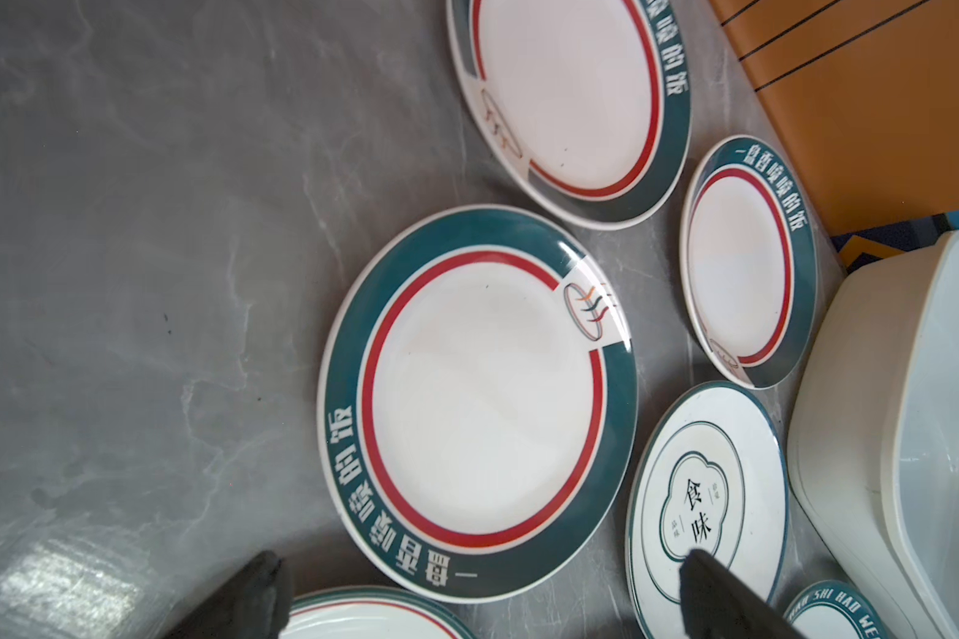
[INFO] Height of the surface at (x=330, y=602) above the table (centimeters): 2
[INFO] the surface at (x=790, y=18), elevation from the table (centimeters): 3
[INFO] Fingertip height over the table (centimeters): 13
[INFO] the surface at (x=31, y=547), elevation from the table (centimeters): 0
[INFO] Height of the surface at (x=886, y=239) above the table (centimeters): 3
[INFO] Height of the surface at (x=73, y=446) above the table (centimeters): 0
